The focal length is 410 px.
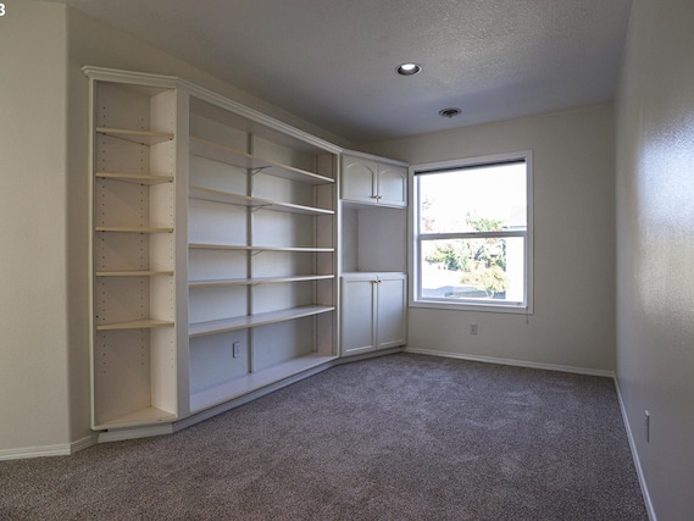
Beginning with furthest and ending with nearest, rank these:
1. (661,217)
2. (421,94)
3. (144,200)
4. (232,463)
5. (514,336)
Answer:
(514,336), (421,94), (144,200), (232,463), (661,217)

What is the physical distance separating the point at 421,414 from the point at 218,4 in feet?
9.71

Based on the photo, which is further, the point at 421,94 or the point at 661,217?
the point at 421,94

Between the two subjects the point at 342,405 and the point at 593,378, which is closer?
the point at 342,405

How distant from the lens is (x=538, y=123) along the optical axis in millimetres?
4201

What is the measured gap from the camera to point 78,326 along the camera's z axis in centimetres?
241

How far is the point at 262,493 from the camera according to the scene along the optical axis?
1939 mm

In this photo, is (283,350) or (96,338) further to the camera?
(283,350)

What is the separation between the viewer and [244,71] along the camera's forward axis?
3.21 metres

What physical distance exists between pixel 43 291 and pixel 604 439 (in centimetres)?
347

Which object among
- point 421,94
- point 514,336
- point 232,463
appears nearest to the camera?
point 232,463

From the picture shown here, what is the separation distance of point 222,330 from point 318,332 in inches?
63.2

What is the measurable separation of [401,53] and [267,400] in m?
2.80

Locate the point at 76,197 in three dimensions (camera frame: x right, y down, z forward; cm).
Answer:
(-161, -38, 240)

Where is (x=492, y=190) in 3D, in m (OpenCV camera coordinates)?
(1.59, -0.76, 4.50)

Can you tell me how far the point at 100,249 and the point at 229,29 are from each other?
1.63 m

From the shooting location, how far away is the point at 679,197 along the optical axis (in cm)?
127

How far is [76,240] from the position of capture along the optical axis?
94.4 inches

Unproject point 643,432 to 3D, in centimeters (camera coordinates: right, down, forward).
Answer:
(144, 84, 201)

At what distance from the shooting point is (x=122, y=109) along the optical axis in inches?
103

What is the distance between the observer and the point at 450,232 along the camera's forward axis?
4.72 metres

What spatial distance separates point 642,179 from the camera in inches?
80.4

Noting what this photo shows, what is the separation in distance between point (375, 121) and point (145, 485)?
3.77 meters
